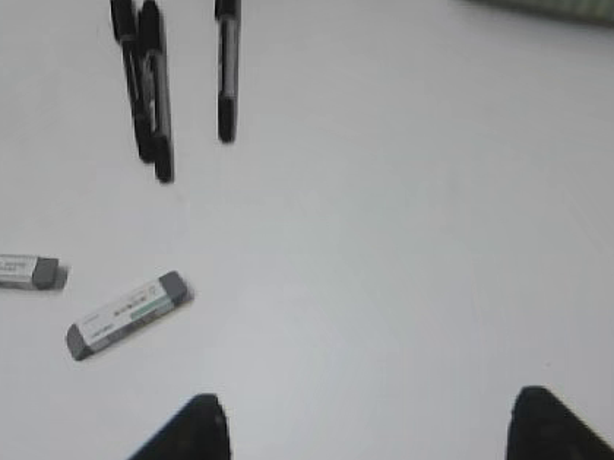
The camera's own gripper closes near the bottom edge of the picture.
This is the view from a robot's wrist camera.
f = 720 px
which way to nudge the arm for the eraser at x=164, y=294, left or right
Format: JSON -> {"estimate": "left"}
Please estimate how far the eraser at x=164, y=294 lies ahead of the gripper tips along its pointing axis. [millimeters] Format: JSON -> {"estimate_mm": 222}
